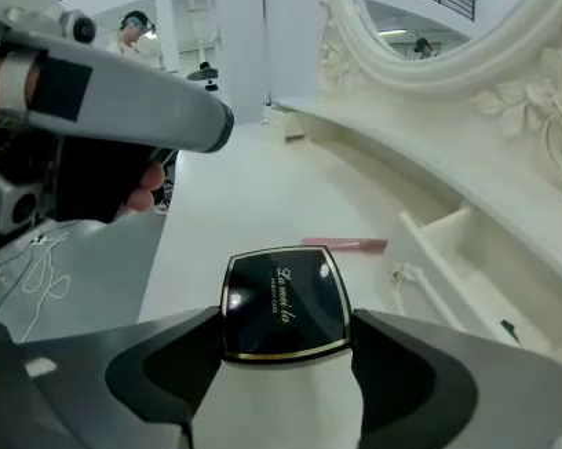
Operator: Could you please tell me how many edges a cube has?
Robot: A cube has 12 edges.
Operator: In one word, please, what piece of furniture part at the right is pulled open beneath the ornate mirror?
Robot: Drawer
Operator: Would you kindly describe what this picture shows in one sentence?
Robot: A gripper holds a shiny black square case with gold trim and lettering above a white vanity table, which has an open drawer and an ornate mirror, while another gripper-like device is at the upper left.
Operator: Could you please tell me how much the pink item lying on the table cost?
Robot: I'm sorry, but the photo doesn't show what it cost.
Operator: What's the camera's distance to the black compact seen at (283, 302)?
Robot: About 8.6 cm.
